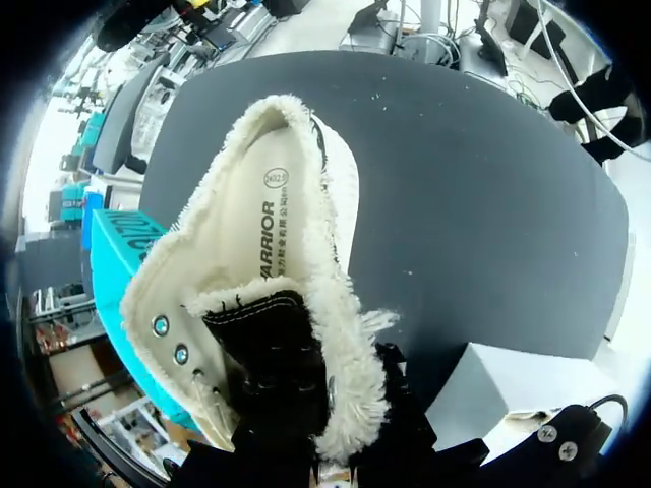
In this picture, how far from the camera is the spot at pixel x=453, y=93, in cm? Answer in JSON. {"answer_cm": 20.3}
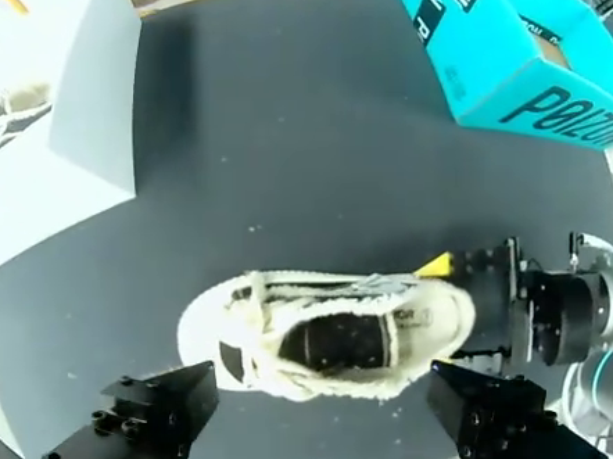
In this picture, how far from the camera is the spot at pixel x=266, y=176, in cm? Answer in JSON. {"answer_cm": 28.0}
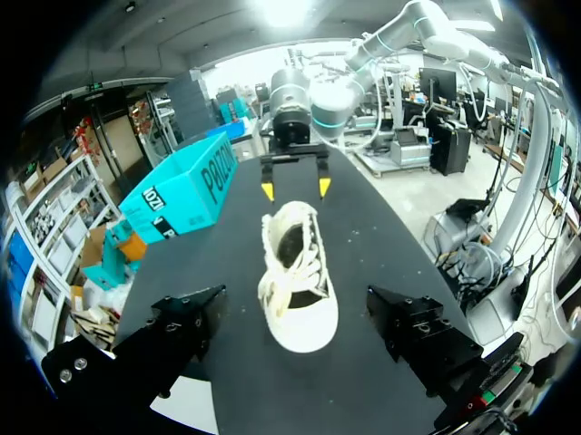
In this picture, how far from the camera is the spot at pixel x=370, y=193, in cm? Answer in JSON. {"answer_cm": 43.3}
